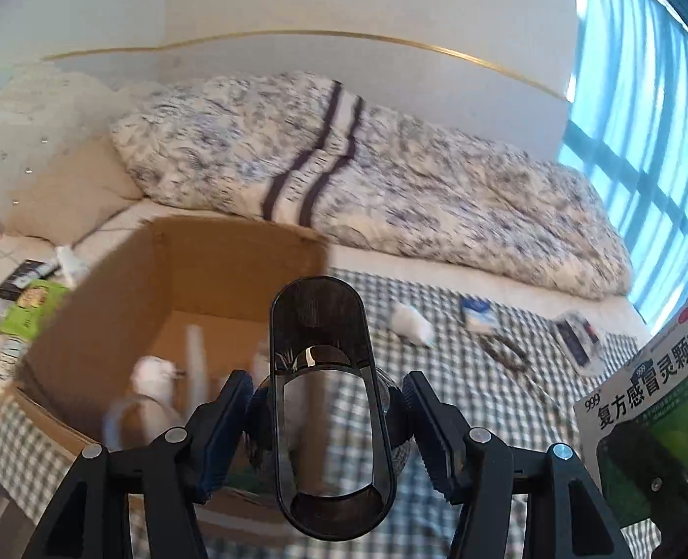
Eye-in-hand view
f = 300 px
Q1. Find a patterned quilt. Give the pixel, then the depth in centimetres.
A1. 388,177, 77.6 centimeters

Q2. Let me know the depth of the spot at pixel 462,109. Report lengths in centimetres. Just the number.
A2. 103.9

Q3. Where in the image can you see a small white packet?
A3. 411,322

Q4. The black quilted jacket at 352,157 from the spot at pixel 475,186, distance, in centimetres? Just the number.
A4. Not found.

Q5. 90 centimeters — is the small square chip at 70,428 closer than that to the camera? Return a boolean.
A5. Can't see any small square chip.

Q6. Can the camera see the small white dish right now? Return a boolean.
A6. False

